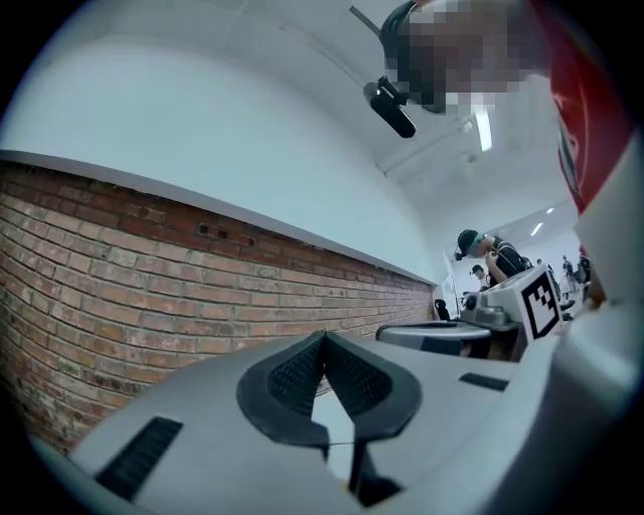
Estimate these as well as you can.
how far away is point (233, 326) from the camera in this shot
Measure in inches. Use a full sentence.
Point (233, 326) appears at a camera distance of 19.0in.

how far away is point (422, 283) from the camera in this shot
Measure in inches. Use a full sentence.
Point (422, 283) appears at a camera distance of 85.8in.

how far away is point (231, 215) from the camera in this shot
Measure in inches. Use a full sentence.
Point (231, 215) appears at a camera distance of 20.9in.

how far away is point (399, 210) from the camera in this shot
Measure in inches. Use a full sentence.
Point (399, 210) appears at a camera distance of 73.6in.

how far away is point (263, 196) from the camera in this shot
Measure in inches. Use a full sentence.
Point (263, 196) appears at a camera distance of 22.2in.

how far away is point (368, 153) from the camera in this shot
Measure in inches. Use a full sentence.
Point (368, 153) appears at a camera distance of 70.7in.

